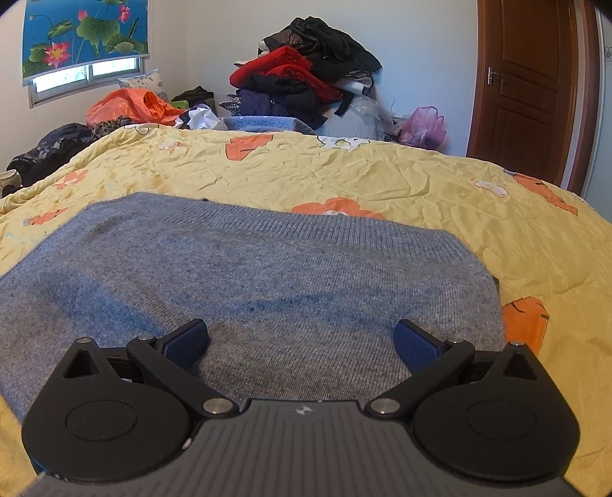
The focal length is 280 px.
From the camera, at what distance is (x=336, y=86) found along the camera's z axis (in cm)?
155.3

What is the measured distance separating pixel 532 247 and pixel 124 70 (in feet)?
9.035

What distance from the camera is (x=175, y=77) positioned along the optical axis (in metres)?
2.193

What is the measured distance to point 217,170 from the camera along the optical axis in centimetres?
41.4

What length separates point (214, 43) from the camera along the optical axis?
203.7 cm

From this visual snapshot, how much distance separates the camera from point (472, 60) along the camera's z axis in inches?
56.35

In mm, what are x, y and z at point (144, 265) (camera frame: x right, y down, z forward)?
(-112, 6, 179)

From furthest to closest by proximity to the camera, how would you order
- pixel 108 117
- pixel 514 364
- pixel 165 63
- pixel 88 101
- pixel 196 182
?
pixel 165 63 → pixel 88 101 → pixel 108 117 → pixel 196 182 → pixel 514 364

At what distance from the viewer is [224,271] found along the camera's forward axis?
180mm

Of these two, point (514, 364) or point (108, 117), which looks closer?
point (514, 364)

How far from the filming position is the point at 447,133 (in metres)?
1.824

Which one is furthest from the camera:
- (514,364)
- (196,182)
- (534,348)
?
(196,182)

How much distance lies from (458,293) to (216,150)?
467mm

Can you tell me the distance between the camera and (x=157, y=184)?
1.222ft

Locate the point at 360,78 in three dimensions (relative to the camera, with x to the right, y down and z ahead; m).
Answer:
(0.391, -1.192, 1.615)

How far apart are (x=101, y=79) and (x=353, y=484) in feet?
8.590

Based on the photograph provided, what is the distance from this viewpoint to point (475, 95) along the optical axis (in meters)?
1.575

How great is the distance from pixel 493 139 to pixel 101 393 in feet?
7.732

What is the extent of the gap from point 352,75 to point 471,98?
92.5cm

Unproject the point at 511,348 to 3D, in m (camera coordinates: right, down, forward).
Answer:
(0.070, 0.031, 0.073)

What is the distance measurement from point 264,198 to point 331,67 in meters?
1.619

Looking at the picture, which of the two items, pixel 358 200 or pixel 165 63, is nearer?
pixel 358 200

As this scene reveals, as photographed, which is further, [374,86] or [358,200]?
[374,86]
